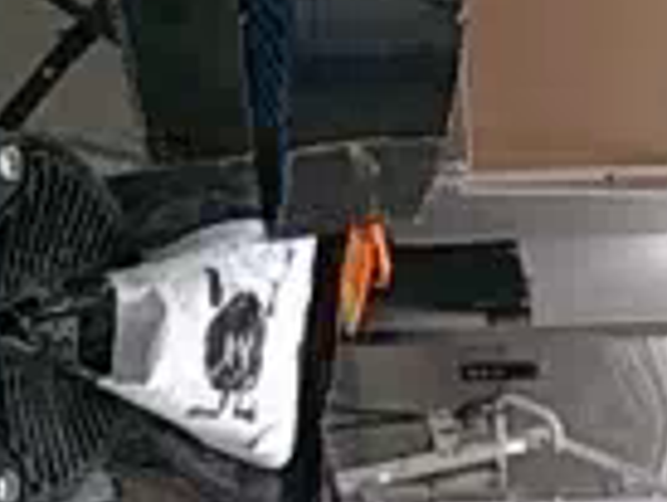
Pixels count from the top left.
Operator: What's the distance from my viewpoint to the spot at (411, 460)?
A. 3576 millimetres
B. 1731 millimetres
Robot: A. 3576 millimetres
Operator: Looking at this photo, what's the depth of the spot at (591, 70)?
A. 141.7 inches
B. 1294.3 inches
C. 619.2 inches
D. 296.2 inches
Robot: A. 141.7 inches
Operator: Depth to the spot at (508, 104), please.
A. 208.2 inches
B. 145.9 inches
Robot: B. 145.9 inches
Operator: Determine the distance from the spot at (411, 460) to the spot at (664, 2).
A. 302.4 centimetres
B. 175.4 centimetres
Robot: B. 175.4 centimetres
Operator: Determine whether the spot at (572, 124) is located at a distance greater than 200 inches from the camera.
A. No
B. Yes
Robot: A. No
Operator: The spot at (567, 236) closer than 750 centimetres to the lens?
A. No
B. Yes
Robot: B. Yes
